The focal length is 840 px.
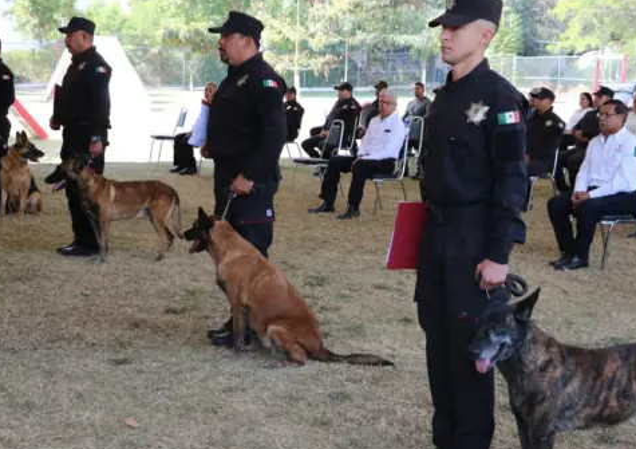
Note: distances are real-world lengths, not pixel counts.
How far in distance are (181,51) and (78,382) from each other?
25619 millimetres

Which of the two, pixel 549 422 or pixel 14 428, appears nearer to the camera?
pixel 549 422

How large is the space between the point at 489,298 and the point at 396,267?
1.36 ft

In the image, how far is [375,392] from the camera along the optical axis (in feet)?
13.2

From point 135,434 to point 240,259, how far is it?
4.10 feet

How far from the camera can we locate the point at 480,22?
2.68m

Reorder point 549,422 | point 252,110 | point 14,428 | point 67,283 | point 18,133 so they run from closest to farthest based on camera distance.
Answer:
point 549,422 → point 14,428 → point 252,110 → point 67,283 → point 18,133

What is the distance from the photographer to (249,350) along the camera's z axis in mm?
4589

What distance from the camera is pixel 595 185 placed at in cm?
707

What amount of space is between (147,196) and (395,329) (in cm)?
273

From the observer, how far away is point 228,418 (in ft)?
12.0

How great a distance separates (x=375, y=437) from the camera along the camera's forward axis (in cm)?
351

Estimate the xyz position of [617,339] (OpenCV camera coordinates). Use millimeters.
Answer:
(1814, 697, 5072)

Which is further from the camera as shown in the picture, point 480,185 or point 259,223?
point 259,223

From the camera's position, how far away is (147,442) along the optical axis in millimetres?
3389

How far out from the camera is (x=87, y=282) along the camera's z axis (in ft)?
20.0

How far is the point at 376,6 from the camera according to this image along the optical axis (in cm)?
3464

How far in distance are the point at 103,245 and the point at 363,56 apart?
2988 centimetres

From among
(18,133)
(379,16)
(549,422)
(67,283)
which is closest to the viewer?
(549,422)

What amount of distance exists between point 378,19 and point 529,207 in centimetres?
2606

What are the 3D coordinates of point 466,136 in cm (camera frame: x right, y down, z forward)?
(48, -29, 272)

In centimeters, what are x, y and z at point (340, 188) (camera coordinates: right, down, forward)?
(29, -46, 1071)

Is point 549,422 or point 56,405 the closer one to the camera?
point 549,422
